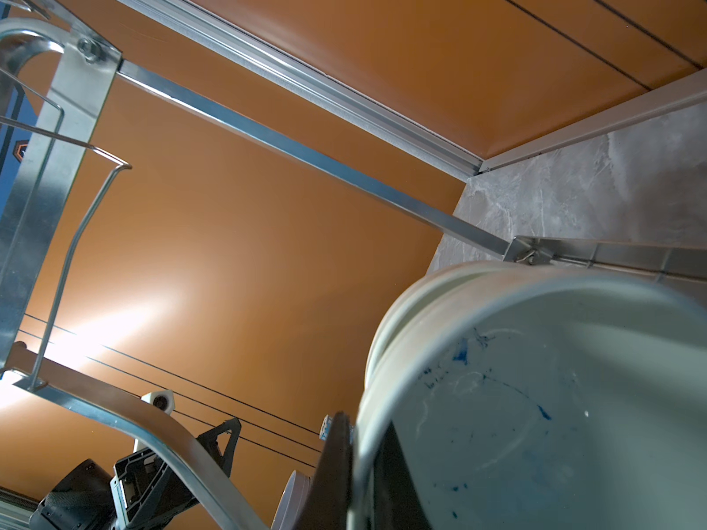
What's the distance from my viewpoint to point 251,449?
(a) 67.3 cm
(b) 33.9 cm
a
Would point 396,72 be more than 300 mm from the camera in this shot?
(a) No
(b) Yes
b
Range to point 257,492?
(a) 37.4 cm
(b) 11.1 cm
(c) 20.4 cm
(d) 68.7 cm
d
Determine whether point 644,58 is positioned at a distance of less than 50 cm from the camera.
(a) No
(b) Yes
b
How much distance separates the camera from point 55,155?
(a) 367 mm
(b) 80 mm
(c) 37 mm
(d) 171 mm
d
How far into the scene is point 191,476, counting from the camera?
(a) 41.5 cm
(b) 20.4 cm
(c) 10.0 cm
b
